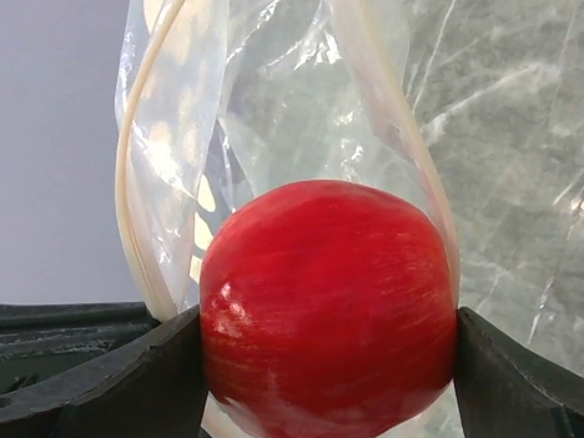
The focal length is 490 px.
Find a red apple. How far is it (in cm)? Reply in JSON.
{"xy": [328, 310], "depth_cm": 11.3}
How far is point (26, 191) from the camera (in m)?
0.601
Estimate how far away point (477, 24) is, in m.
0.275
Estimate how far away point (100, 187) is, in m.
0.640
